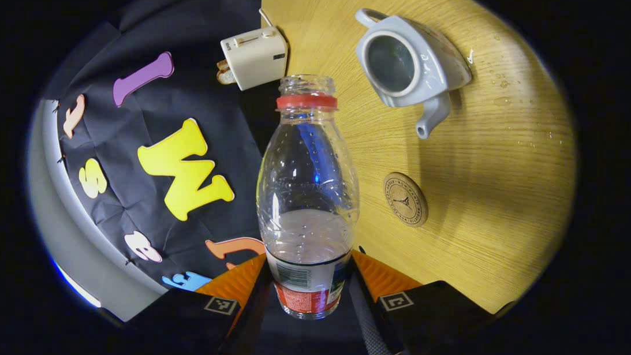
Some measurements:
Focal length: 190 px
> Tell me the distance from the viewpoint to the point at <365, 118>. (in cm) Roughly is fine. Say it as you would aloud.
Twenty-five centimetres.
> Does the camera see the point at <183, 145> at a greater distance than the point at <325, 193>?
Yes.
> How far is the point at <306, 117> from me, looking through this camera in cm? Roughly is fine. Say it as you would aloud.
Nine centimetres.
